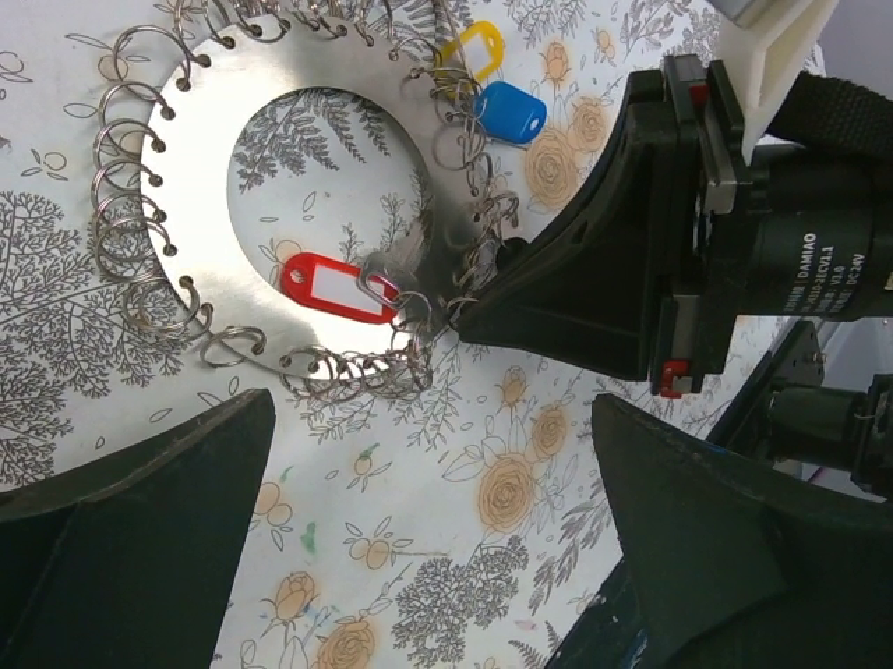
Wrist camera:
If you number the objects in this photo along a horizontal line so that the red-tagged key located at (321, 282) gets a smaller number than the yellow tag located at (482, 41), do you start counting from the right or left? Left
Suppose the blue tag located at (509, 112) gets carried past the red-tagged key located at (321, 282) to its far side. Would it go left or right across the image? Left
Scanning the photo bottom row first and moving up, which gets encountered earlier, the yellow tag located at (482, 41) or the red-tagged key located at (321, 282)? The red-tagged key
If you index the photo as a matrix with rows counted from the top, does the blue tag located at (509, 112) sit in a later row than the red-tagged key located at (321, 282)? No
